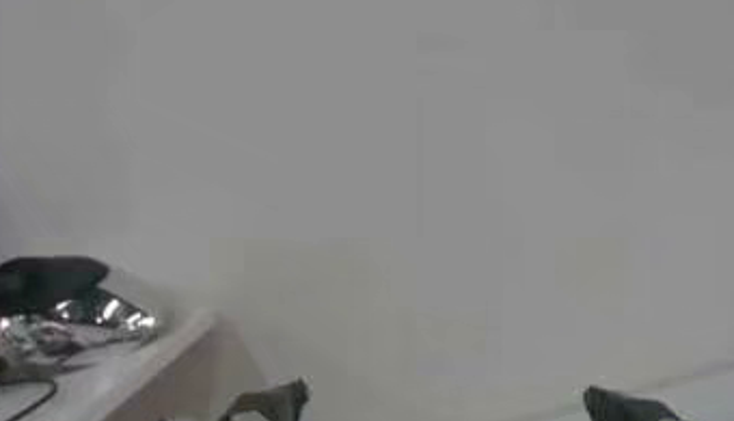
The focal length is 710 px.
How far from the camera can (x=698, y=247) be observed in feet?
2.122

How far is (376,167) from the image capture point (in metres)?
0.693

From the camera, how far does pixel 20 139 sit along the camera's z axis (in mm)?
761

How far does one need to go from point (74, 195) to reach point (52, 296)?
0.116 m

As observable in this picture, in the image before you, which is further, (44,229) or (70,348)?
(44,229)

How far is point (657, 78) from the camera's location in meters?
0.628

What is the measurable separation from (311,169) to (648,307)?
0.354 meters

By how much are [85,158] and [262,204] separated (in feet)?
0.629

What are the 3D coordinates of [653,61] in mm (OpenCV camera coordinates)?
(259, -134, 626)

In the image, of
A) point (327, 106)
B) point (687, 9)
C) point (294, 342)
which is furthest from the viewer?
point (294, 342)

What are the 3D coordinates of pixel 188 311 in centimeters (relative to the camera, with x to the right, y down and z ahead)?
(-18.4, 10.6, 75.6)

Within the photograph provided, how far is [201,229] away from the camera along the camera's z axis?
29.15 inches

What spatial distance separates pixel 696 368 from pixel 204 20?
58.3 centimetres

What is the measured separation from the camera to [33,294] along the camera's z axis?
2.298 feet

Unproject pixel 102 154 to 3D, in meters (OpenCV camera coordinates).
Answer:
(-0.268, -0.057, 0.746)

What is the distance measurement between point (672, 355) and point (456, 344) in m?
0.211

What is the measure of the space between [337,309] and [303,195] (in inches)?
4.79

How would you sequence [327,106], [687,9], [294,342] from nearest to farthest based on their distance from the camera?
[687,9] < [327,106] < [294,342]

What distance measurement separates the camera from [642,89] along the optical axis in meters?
0.632

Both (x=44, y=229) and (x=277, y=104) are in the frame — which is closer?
(x=277, y=104)

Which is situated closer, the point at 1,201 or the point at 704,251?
the point at 704,251

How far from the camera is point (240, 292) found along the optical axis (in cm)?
74.5

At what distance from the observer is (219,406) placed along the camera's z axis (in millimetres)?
777
